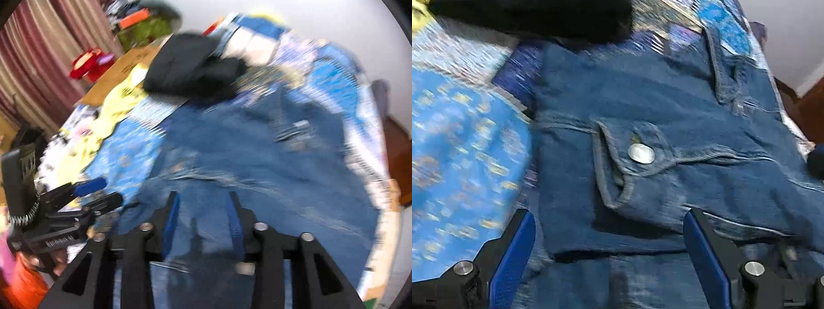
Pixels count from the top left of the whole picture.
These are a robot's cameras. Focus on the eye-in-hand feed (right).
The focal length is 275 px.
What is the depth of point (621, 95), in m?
0.266
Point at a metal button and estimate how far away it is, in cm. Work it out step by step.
Position in the image: (640, 153)
Edges: (628, 148), (653, 158)
Apparent size = sqrt((653 - 628)**2 + (158 - 148)**2) = 27 px
Actual size ~ 2.3 cm
Distance = focal length * actual size / apparent size = 275 * 2.3 / 27 = 23.4 cm
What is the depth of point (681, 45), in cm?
38.2
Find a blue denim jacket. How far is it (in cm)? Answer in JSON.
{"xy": [653, 133], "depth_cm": 24.2}
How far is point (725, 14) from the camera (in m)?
0.606
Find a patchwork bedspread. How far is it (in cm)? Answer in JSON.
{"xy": [421, 169], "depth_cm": 19.2}
